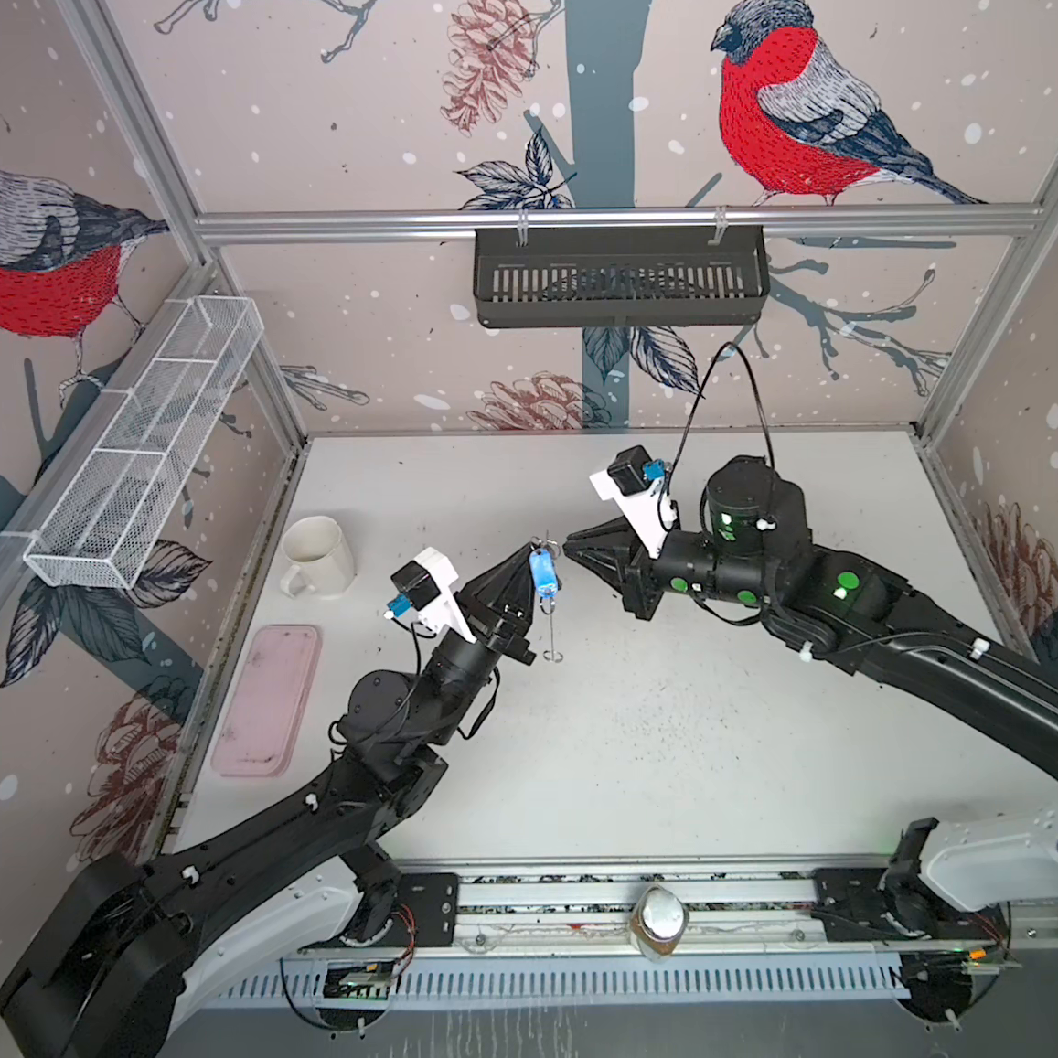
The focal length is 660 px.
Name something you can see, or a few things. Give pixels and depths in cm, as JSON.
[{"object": "white ceramic mug", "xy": [314, 547], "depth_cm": 100.9}, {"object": "aluminium base rail", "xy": [731, 906], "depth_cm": 76.3}, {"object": "white wire mesh basket", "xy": [111, 515], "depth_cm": 73.4}, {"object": "pink rectangular tray", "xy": [265, 716], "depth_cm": 88.9}]
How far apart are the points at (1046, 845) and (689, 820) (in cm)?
40.7
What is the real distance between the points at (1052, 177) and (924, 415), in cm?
44.6
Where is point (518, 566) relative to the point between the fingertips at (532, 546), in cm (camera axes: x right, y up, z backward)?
-1.3, -1.8, 1.6
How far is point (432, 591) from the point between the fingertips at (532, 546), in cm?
12.1
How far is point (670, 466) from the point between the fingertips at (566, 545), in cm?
15.3
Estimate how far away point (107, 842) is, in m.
0.796
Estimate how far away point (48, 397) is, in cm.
73.1
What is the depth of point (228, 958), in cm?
50.2
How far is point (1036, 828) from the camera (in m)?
0.525
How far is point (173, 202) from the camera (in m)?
0.922
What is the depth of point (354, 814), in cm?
55.5
